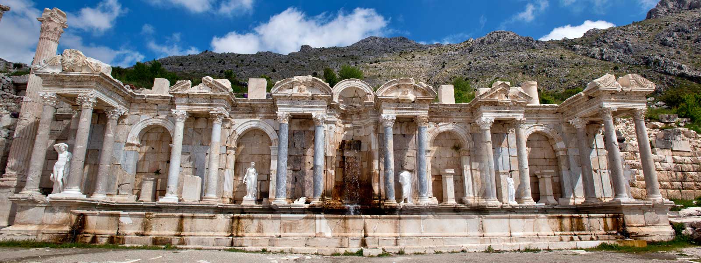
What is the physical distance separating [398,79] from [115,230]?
40.6 feet

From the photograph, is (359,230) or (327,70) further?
(327,70)

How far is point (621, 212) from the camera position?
1548 centimetres

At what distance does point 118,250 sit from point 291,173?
856cm

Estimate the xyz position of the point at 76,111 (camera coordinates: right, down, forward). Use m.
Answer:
(-11.93, -0.87, 16.73)

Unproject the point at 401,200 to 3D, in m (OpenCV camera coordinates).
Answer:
(2.31, 3.13, 17.52)

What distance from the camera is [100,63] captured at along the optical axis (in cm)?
1574

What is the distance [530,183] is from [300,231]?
13603 millimetres

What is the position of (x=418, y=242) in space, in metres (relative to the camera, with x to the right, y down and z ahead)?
(1.99, 3.23, 11.19)

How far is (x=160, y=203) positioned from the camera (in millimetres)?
15484

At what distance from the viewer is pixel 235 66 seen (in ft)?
242

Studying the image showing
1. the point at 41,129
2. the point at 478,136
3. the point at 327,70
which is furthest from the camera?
the point at 327,70

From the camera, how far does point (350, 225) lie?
11148 mm

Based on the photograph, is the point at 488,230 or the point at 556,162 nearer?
the point at 488,230

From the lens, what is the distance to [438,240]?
11.3 m

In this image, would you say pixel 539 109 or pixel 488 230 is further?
pixel 539 109

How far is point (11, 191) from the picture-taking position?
16.0 m

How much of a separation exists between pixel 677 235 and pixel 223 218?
17006 millimetres

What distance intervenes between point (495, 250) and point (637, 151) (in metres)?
15.4

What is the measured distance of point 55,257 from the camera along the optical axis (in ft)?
30.2

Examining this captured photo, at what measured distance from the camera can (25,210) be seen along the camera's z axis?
1383 cm

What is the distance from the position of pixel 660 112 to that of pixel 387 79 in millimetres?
43609

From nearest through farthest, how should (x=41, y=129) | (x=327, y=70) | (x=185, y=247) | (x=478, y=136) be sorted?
(x=185, y=247)
(x=41, y=129)
(x=478, y=136)
(x=327, y=70)
